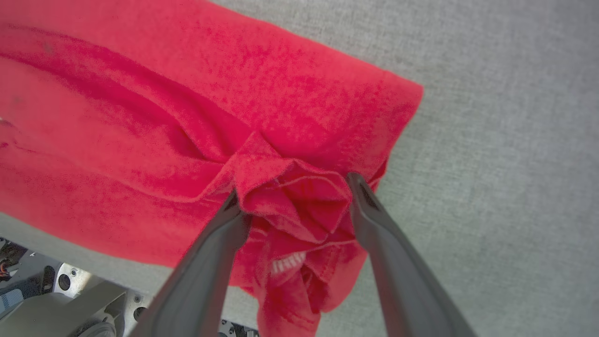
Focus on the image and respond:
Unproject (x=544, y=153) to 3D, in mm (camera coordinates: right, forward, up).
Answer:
(118, 104, 6)

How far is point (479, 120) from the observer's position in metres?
0.104

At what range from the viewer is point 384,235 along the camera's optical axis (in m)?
0.074

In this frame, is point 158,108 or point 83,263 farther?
point 83,263

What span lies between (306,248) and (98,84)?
0.412 ft

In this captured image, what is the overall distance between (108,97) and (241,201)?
0.284ft

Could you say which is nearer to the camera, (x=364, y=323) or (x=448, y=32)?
(x=448, y=32)

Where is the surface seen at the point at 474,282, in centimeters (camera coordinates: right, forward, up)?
(9.1, 11.5, -6.0)

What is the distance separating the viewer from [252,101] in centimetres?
10.3

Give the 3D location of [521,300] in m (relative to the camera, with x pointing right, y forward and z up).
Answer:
(0.119, 0.115, -0.072)

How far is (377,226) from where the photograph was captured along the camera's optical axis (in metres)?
0.077

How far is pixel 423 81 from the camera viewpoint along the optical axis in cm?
10.3

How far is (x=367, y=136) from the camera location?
0.329 feet

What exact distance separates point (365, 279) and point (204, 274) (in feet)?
0.282

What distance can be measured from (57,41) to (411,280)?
0.594 ft

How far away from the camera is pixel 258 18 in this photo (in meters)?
0.100

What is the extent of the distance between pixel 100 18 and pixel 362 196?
14.2 cm

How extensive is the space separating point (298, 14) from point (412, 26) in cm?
5.1

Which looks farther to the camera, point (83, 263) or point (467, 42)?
point (83, 263)

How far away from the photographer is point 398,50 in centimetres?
10.1

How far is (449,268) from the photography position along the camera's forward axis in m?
0.114
